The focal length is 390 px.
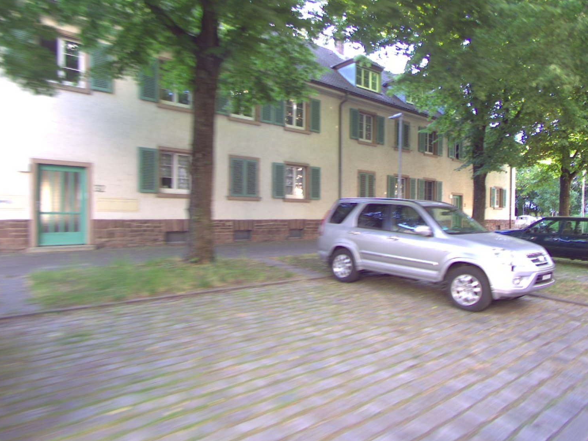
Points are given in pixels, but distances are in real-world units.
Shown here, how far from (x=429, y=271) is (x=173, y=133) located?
9.84 metres

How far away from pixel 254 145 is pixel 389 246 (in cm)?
923

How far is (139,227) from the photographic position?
12.5 metres

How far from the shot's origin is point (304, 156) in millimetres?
16407

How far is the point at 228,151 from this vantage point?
14.3 meters

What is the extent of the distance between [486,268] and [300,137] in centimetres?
1163

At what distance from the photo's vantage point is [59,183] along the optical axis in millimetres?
11357

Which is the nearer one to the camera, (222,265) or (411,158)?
(222,265)

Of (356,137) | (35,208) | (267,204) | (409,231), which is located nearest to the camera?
(409,231)

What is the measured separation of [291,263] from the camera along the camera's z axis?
9.41m

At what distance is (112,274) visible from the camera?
7.03 m

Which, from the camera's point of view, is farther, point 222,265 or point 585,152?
point 585,152

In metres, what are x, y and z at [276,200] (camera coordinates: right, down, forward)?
(-0.65, -0.75, 15.59)

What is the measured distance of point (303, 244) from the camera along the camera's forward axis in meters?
13.9

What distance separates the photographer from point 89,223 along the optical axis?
11665 millimetres

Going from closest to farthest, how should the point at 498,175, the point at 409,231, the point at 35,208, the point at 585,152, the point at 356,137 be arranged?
the point at 409,231
the point at 35,208
the point at 356,137
the point at 585,152
the point at 498,175

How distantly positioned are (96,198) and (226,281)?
6.63 metres

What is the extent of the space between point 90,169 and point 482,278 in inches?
423

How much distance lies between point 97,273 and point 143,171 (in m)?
5.85

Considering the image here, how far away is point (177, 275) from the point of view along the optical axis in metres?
7.01

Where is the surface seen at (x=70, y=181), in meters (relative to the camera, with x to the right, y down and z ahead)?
(-6.29, -1.07, 11.45)

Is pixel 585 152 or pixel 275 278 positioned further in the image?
pixel 585 152

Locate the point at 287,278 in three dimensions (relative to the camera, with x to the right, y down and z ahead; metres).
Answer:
(-0.12, 1.10, 7.74)
